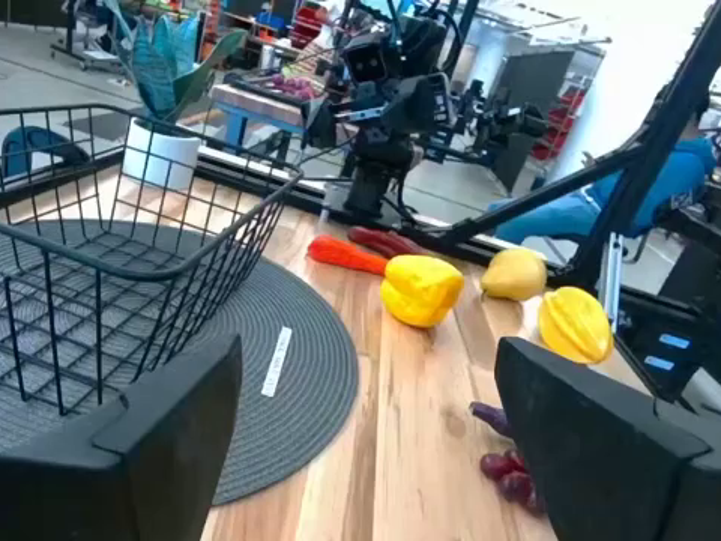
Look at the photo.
How far is pixel x=269, y=334 from where the picture was taken? I need it in mm. No need to be exact. Number only.
=> 420
Can you tell me whether pixel x=177, y=29 or pixel x=600, y=347 is closer to the camera?
=> pixel x=600, y=347
Please tell me whether pixel x=622, y=463 or pixel x=134, y=170 is farther from the camera.
=> pixel x=134, y=170
Which is farther from the spot the photo was taken from, pixel x=262, y=435 or pixel x=191, y=235?
=> pixel x=191, y=235
Distance of pixel x=177, y=29 relative to pixel x=600, y=347? I need it in mm. No need to be exact. Number only.
=> 650
